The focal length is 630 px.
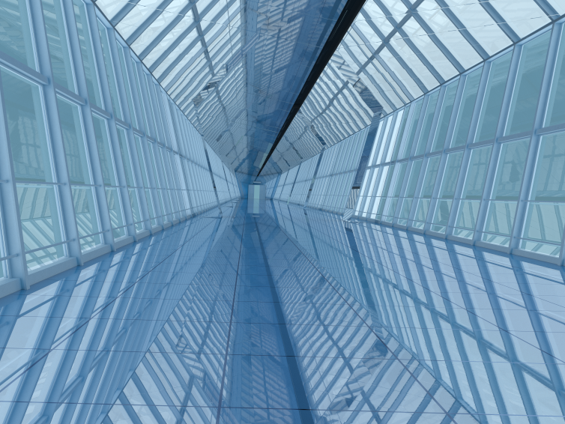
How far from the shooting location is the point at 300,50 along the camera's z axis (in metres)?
12.3

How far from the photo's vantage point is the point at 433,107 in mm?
37461

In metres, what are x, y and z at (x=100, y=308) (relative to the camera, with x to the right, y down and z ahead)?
(-1.44, 0.71, 5.52)

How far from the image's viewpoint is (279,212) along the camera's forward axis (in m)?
34.8

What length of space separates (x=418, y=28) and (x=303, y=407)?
29.9ft

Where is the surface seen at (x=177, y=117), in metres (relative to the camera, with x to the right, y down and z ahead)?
(-4.05, -3.45, 24.65)

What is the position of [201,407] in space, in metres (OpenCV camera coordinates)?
(-0.36, 0.81, 3.22)

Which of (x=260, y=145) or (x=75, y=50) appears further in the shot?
(x=260, y=145)

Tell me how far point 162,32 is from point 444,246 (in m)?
7.38

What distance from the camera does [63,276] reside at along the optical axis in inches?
288

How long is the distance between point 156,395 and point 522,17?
1069 cm

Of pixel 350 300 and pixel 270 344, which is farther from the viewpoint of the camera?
pixel 350 300

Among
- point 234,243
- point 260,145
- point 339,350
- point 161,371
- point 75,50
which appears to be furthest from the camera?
point 260,145

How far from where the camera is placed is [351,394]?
352 centimetres

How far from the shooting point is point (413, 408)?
11.0ft

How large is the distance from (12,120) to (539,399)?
85.7ft

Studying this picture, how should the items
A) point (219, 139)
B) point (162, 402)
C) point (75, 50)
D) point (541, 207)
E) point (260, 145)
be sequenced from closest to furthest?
point (162, 402), point (75, 50), point (541, 207), point (260, 145), point (219, 139)

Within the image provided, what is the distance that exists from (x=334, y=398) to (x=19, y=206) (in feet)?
76.1

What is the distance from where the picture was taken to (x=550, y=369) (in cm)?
416

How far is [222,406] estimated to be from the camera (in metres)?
3.26

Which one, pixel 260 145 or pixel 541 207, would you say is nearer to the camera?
pixel 541 207

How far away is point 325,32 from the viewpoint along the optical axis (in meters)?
10.6

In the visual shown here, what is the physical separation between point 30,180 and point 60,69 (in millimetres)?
4833
